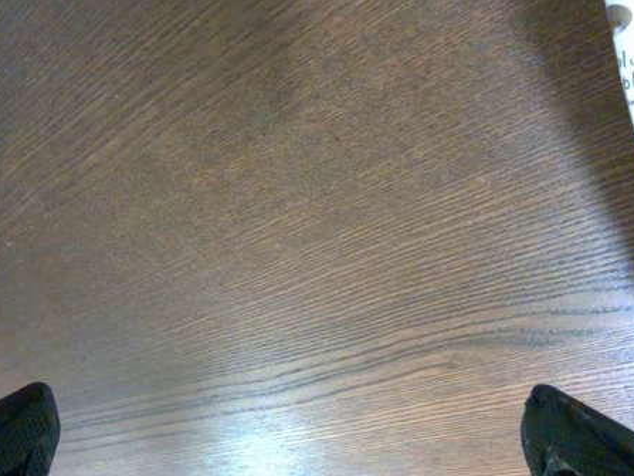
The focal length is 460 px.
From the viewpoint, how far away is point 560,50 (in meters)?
0.174

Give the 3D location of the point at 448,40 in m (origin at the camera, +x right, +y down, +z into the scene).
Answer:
(0.051, -0.076, 0.182)

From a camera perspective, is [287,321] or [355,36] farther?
[287,321]

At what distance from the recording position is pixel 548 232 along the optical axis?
0.649 ft

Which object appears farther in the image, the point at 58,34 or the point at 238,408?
the point at 238,408

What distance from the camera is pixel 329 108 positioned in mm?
204

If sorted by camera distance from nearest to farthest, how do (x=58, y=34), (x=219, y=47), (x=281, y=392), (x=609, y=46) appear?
(x=609, y=46) < (x=219, y=47) < (x=58, y=34) < (x=281, y=392)

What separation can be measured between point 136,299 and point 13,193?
10.5 centimetres

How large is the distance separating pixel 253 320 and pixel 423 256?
0.102 meters

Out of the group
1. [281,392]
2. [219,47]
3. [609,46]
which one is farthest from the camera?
[281,392]

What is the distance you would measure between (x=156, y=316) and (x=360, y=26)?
0.656ft

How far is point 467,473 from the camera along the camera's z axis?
0.832 ft

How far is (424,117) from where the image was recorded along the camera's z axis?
195 mm

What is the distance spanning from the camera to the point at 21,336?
1.075 feet

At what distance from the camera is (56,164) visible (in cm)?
26.0

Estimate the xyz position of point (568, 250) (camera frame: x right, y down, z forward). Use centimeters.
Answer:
(10.4, 0.5, 19.8)

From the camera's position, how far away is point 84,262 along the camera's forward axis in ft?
0.922

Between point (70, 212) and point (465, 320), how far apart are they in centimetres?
23.2

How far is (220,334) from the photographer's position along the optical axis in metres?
0.269

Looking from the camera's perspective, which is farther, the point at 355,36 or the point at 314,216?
the point at 314,216

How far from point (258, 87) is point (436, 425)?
19.5cm

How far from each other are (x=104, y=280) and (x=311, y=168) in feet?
0.519

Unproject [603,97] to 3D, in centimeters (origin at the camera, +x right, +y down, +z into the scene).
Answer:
(10.4, -5.1, 17.5)
